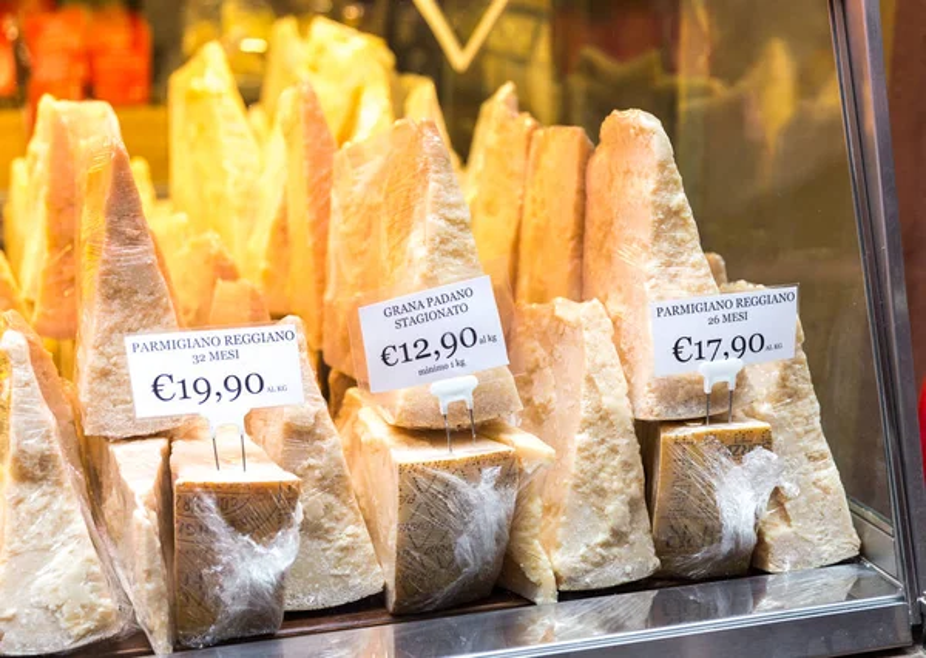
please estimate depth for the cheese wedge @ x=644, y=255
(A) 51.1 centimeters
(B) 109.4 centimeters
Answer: (B)
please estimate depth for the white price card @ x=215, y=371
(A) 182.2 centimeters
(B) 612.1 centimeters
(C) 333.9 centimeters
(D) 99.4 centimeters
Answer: (D)
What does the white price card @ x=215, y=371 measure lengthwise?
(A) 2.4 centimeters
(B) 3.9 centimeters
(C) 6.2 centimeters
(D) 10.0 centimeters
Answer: (D)
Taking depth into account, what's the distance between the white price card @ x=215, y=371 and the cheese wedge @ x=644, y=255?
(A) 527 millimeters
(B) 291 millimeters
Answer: (B)
